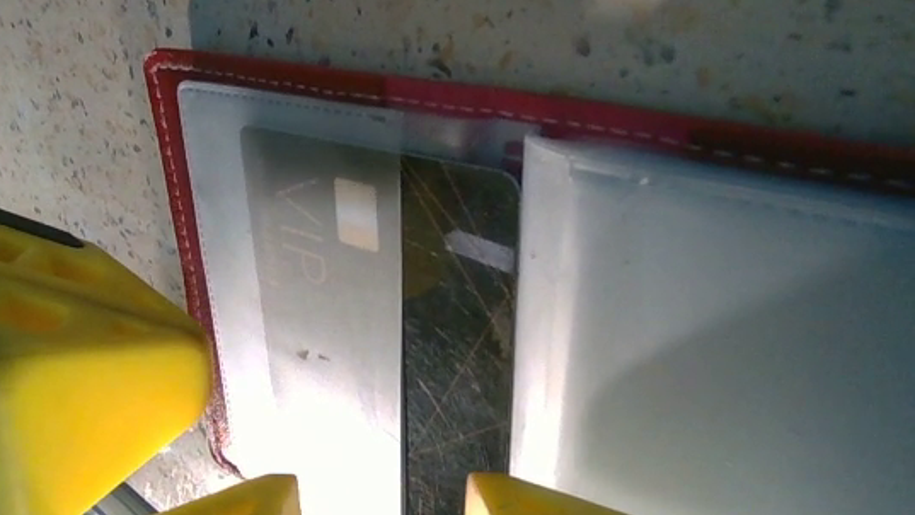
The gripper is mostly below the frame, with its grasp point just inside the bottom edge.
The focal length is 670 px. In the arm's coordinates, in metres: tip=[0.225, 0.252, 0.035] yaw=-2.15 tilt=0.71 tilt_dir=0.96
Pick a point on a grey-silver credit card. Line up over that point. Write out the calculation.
Grey-silver credit card: at (336, 338)
Spot straight below the gripper: (466, 431)
Gap right in the picture ≈ -0.027 m
Gap up in the picture ≈ 0.007 m
Picture right, in the arm's axes = (cos(yaw), sin(yaw)) = (cos(-2.15), sin(-2.15)) = (-0.547, -0.837)
Picture up, in the arm's axes = (-sin(yaw), cos(yaw)) = (0.837, -0.547)
Move = gap right · picture right + gap up · picture up = -0.027 · (-0.547, -0.837) + 0.007 · (0.837, -0.547) = (0.021, 0.019) m
Target = tip + move = (0.225, 0.252) + (0.021, 0.019) = (0.246, 0.271) m
Distance to move = √(0.021² + 0.019²) = 0.028 m
Already lined up (within 0.02 m)? 0.028 ≥ 0.02, so no
